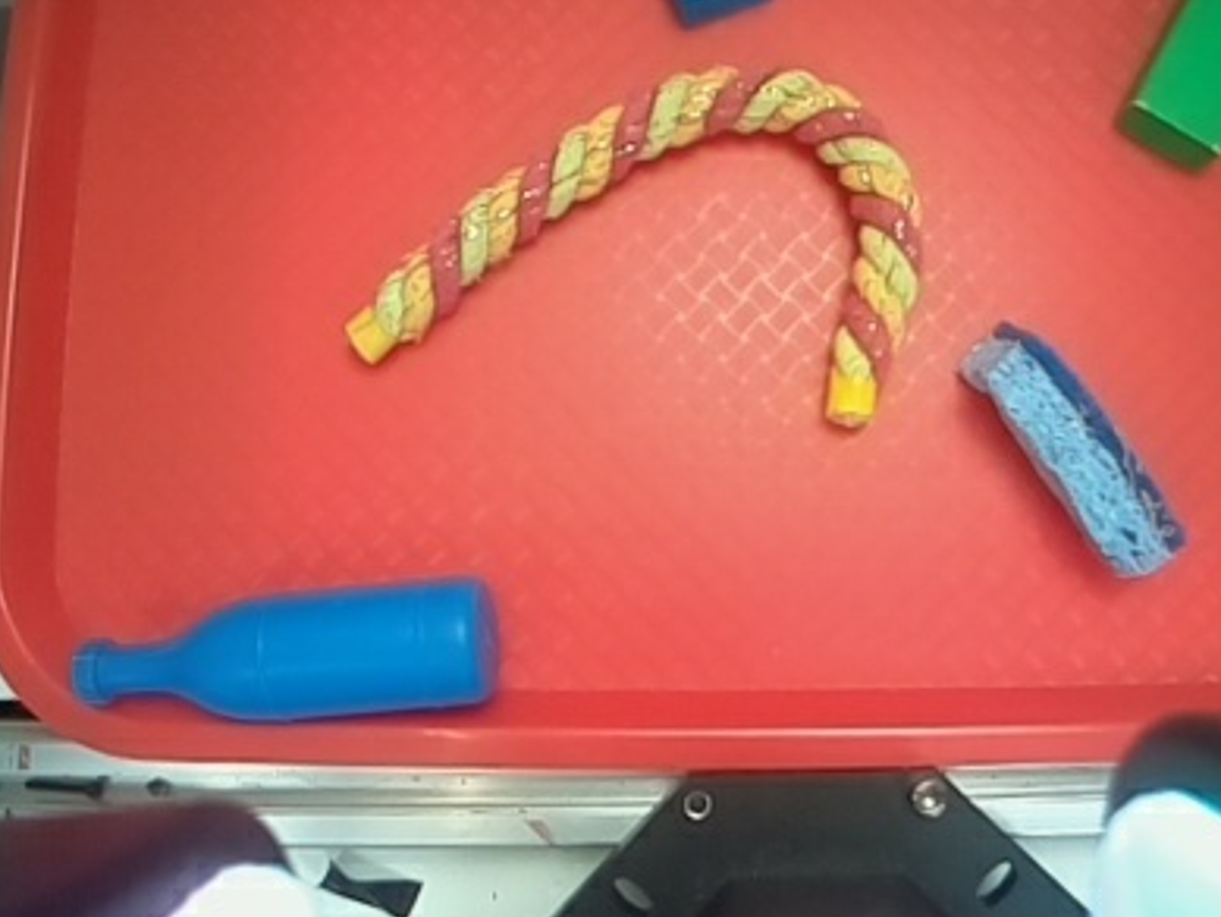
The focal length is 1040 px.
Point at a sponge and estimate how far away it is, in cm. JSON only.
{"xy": [1075, 453], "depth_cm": 26.6}
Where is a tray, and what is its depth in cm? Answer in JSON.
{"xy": [20, 309], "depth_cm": 28.8}
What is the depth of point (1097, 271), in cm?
29.7
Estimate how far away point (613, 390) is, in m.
0.29
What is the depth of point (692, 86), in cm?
28.6
